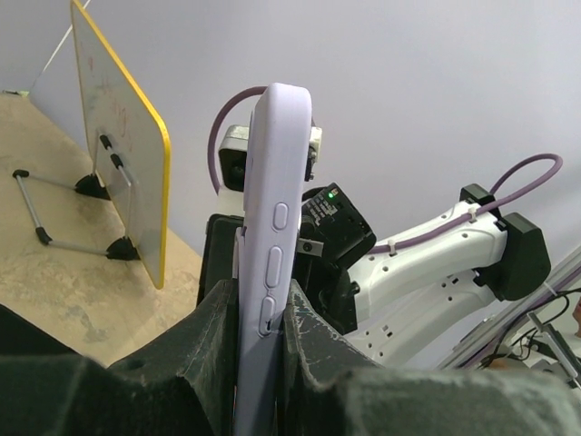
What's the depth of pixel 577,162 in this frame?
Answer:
28.0 inches
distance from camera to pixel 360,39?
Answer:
27.8 inches
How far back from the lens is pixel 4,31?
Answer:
25.5 inches
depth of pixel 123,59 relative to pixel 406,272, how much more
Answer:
14.3 inches
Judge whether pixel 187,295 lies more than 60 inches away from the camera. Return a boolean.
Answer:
False
